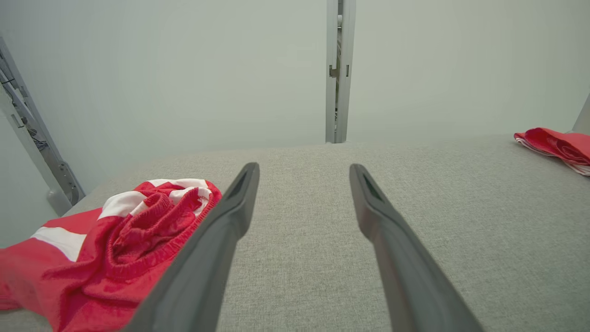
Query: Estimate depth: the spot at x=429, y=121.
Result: 31.7 inches
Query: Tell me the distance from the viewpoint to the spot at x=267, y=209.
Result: 12.0 inches
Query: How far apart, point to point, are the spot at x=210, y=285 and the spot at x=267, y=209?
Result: 9.8 inches
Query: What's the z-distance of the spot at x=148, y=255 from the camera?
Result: 8.6 inches
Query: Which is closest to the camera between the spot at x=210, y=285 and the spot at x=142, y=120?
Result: the spot at x=210, y=285
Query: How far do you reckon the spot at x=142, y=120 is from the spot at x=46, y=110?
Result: 13.0 inches
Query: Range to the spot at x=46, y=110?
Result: 28.3 inches
